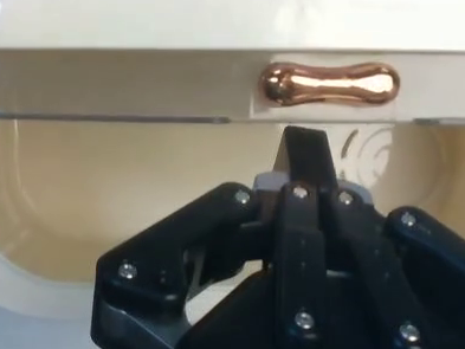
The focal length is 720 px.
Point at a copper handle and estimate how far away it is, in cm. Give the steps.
Pixel: (329, 83)
Edge pixels: (258, 84), (399, 84)
Size in the image = 399 − 258 = 141 px
Actual size ≈ 4.5 cm
Depth = focal length × actual size ÷ size in the image = 720 × 4.5 ÷ 141 = 23.0 cm
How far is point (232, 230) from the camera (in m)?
0.180
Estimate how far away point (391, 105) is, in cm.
23.5
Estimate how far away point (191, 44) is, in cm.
22.9
